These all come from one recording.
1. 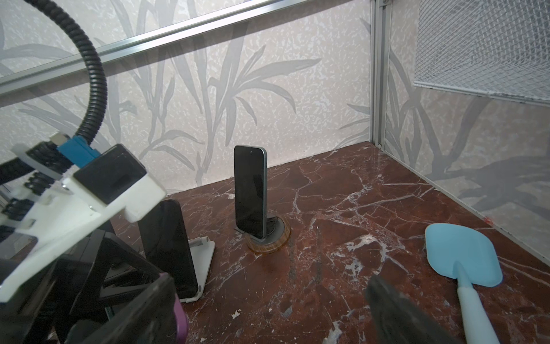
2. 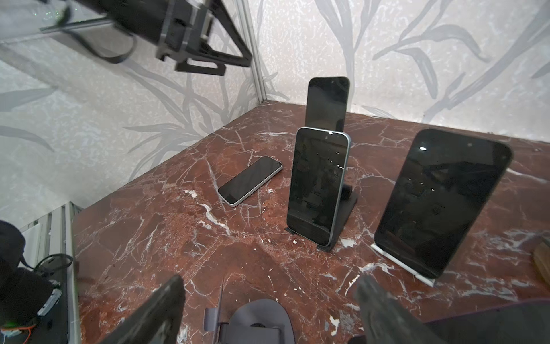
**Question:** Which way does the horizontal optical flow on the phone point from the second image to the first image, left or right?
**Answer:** left

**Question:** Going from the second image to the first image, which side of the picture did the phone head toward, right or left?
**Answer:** left

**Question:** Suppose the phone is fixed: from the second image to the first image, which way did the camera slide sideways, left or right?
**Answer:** right

